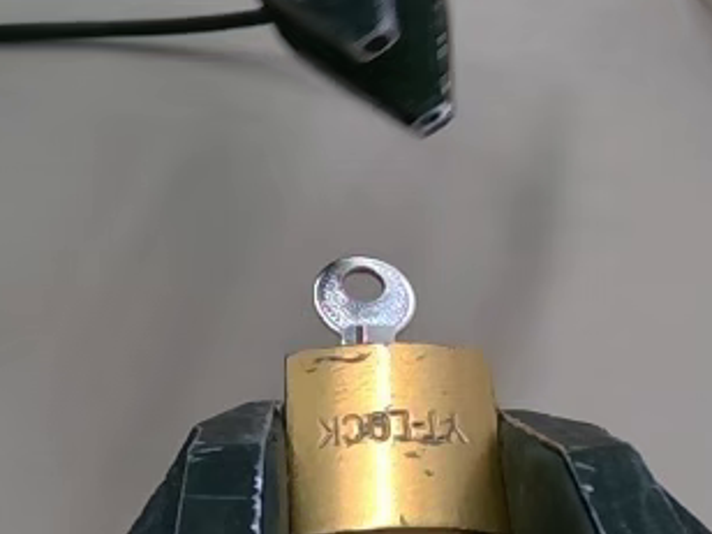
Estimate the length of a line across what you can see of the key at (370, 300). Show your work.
Real span ≈ 1.3 cm
Edges: (313, 300), (414, 300)
Span in the image = 414 − 313 = 101 px
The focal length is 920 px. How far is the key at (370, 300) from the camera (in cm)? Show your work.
Depth = focal length × real span / span in the image = 920 × 1.3 / 101 = 11.8 cm
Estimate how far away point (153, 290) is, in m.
0.245
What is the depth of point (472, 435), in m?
0.100
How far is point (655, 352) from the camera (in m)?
0.255
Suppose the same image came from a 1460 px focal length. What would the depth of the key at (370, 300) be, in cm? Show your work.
Depth = focal length × real span / span in the image = 1460 × 1.3 / 101 = 18.8 cm
